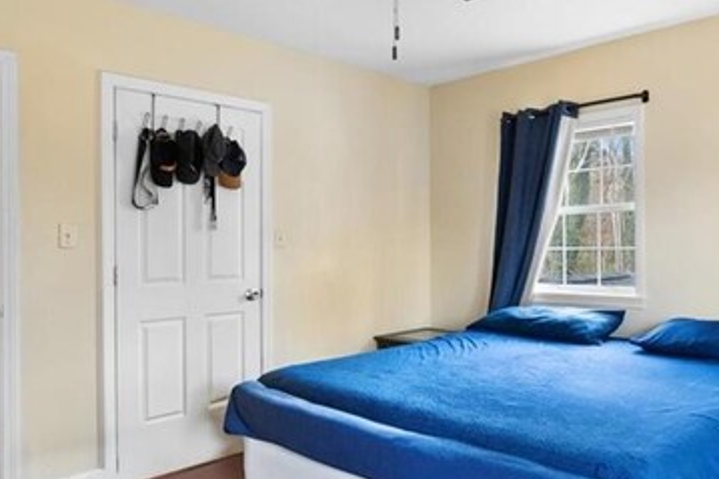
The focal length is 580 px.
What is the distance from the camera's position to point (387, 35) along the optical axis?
11.8ft

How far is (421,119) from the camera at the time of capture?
4735mm

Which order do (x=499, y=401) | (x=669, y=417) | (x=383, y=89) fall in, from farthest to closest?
1. (x=383, y=89)
2. (x=499, y=401)
3. (x=669, y=417)

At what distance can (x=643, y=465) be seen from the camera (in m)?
1.50

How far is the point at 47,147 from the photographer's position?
3.09 meters

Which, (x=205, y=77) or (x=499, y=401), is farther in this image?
(x=205, y=77)

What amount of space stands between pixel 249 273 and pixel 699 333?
103 inches

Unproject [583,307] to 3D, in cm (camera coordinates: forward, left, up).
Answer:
(366, -150, -45)

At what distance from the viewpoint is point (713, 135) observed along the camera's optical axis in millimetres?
3030

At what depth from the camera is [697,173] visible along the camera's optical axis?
310 centimetres

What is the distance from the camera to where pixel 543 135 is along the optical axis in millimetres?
3788

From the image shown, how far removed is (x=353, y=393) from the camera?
240cm

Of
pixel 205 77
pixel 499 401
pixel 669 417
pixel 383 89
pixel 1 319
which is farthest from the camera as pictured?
pixel 383 89

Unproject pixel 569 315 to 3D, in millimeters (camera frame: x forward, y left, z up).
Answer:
(3370, -1289, -465)

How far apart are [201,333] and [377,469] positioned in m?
1.80

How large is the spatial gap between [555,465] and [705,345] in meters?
1.58

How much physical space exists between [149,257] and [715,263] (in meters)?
3.16

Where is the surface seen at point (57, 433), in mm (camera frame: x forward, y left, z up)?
(3097, 1425, -940)

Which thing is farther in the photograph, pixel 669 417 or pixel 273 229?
pixel 273 229

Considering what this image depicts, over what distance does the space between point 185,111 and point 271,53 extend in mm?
714

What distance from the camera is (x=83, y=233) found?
3.19 m

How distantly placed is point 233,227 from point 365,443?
6.31 feet

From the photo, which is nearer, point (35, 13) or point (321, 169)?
point (35, 13)
